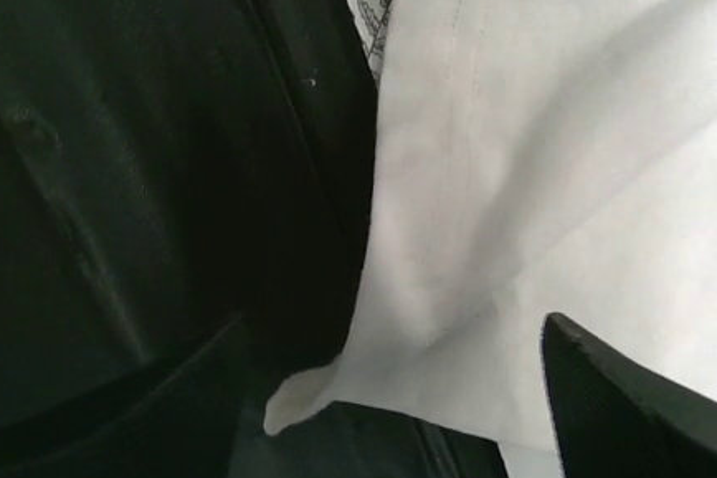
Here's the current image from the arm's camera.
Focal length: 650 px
How far are the fingers' ends from the cloth @ (655,85)? A rough figure will do.
Answer:
~8 centimeters
